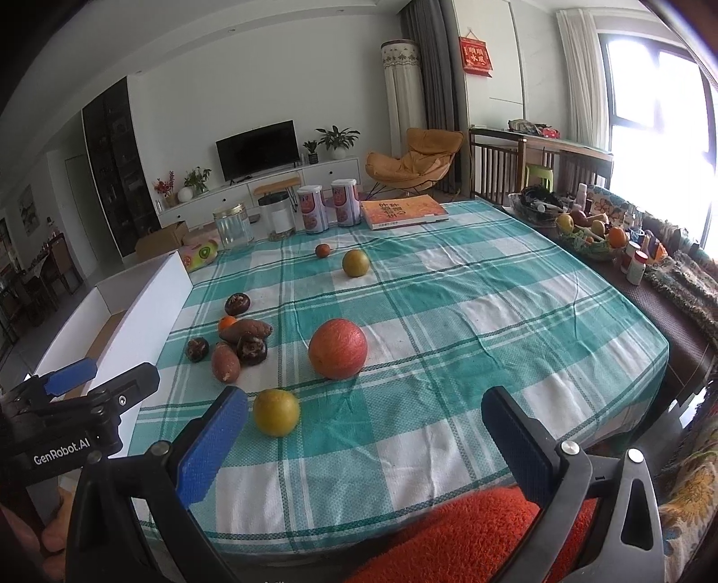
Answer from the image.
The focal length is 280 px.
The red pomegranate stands 64mm high.
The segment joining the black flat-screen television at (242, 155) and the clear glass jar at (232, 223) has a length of 2506mm.
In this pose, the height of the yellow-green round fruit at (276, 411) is 45mm.
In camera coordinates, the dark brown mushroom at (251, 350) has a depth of 349mm.
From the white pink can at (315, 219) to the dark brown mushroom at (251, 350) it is 427mm.
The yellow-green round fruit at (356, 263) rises 40mm from the work surface.
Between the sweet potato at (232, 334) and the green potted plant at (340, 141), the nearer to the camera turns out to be the sweet potato.
